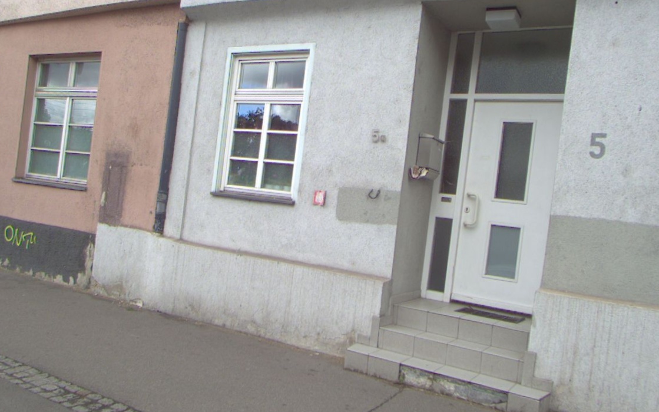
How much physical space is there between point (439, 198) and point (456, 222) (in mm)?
313

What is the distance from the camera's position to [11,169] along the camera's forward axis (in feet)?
28.0

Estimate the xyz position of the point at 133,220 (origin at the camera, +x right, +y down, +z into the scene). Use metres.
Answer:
(-2.50, 0.17, 7.29)

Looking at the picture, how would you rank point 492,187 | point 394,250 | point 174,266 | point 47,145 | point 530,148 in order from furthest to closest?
point 47,145, point 530,148, point 174,266, point 492,187, point 394,250

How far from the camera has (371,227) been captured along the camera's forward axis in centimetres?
582

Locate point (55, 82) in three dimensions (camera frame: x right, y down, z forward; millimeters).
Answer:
(-4089, -1761, 8495)

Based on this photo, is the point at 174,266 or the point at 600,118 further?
the point at 174,266

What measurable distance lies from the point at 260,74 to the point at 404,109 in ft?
7.29

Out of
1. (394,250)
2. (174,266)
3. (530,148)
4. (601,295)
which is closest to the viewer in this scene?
(601,295)

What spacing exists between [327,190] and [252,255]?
112cm

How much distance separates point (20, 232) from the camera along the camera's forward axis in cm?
832

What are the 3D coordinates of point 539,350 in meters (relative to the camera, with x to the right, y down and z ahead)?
(1.70, 1.14, 4.81)

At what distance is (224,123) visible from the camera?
22.4ft

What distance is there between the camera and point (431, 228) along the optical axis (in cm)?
644

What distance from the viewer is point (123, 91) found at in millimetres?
7544

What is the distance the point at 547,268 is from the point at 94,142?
229 inches

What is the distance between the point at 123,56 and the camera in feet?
24.8

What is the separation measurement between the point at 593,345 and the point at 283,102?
3.86 metres

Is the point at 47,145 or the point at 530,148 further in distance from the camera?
the point at 47,145

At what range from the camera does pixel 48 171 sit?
8.43 metres

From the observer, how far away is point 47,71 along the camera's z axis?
857 centimetres

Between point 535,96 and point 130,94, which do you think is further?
point 130,94

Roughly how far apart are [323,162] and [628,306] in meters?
3.06
